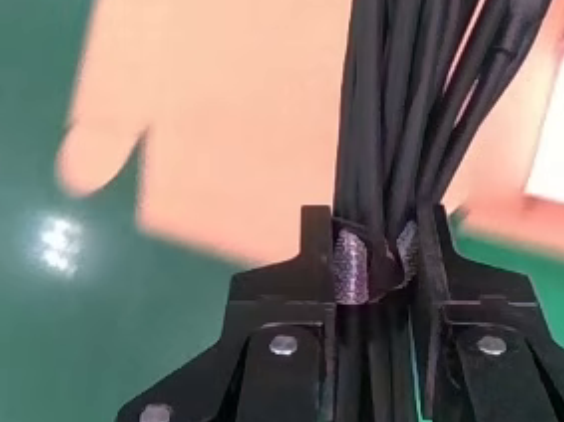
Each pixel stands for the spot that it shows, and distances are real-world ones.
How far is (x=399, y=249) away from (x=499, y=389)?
49 millimetres

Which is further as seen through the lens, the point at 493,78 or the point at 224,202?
the point at 224,202

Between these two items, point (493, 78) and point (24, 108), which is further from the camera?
point (24, 108)

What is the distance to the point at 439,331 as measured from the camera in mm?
131

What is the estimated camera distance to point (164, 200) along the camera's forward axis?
419 millimetres

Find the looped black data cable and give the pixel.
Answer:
(441, 30)

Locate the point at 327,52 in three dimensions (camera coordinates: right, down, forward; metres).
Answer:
(0.020, -0.067, 0.367)

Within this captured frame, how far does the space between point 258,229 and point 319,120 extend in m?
0.057

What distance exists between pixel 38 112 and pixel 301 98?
23.7 centimetres

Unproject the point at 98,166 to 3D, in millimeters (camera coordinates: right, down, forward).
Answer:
(-92, -23, 447)

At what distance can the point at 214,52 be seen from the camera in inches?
15.95

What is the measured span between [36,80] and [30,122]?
0.087 feet

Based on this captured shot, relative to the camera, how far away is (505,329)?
0.406 ft

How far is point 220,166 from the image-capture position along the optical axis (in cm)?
40.0

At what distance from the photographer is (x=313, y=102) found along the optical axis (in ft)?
1.218

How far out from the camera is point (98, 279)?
0.508 meters

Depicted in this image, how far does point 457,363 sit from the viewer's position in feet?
0.394
